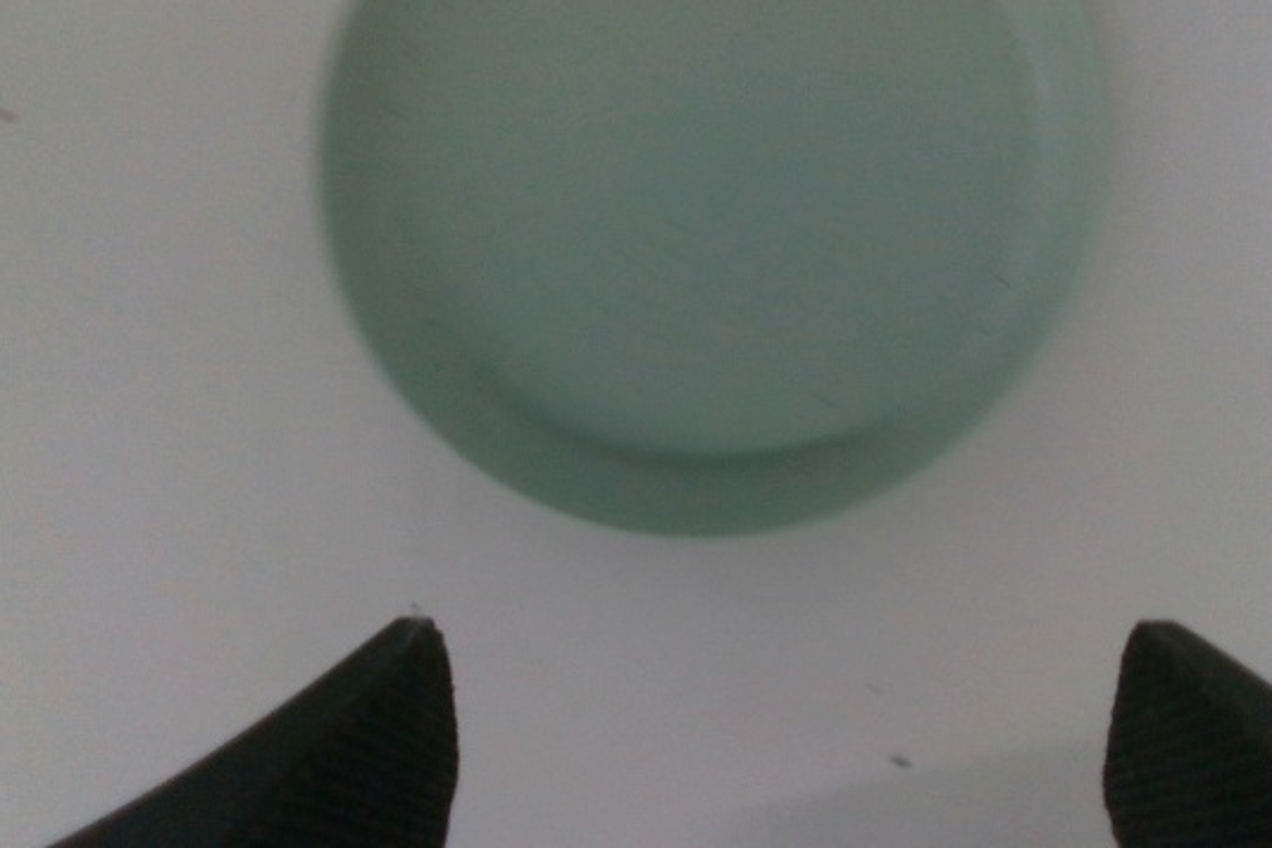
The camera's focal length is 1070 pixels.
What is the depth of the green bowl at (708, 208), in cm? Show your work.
Actual size ~ 18.5 cm
Edges: (337, 262), (1077, 262)
Size in pixels = 1077 - 337 = 740 px
Depth = focal length * actual size / size in pixels = 1070 * 18.5 / 740 = 26.8 cm
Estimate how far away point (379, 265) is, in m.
0.27
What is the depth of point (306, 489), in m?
0.27
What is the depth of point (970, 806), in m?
0.27
